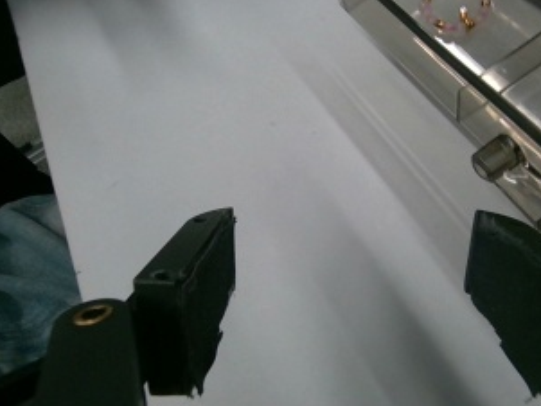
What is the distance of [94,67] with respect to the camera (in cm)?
26.2

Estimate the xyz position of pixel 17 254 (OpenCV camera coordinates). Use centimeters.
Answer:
(-20.6, 4.2, 34.2)

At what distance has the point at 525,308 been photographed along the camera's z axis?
0.231ft

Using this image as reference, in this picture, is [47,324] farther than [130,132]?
Yes

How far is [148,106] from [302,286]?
14.1cm

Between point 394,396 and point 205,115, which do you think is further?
point 205,115

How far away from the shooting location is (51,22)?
30.1 centimetres

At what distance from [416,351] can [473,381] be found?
0.020 metres

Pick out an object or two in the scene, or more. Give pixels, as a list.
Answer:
- small pink beaded ring (453,9)
- clear drawer handle (529,193)

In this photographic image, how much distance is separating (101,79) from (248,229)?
151 mm

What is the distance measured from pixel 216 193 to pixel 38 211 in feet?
0.849

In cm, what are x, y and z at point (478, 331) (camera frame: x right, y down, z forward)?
(7.1, 4.4, 12.7)

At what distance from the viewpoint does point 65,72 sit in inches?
10.61

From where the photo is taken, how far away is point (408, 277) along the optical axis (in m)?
0.142

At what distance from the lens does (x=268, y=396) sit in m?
0.143

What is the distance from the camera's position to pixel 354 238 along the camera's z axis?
156 millimetres

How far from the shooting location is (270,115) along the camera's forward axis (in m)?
0.197

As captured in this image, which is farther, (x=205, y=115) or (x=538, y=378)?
(x=205, y=115)
